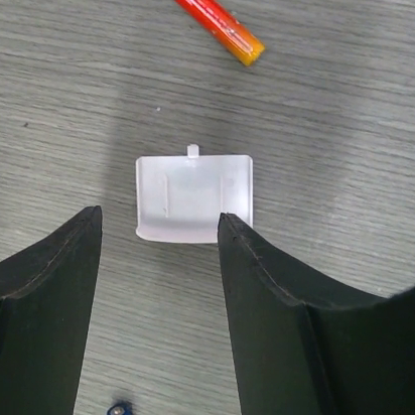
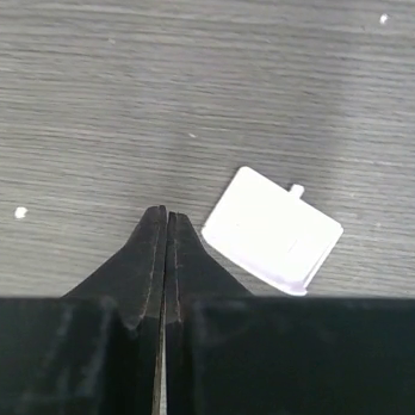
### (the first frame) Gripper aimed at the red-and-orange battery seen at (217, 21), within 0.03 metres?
nope

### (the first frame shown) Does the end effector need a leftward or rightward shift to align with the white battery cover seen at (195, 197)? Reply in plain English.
From what I can see, right.

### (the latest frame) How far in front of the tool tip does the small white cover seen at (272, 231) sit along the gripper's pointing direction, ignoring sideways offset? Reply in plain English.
Around 0.021 metres to go.

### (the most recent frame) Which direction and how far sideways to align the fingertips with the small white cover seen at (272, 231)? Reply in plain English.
Probably 0.043 metres right.

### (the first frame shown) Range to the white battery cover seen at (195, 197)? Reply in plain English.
0.167 metres from the camera.

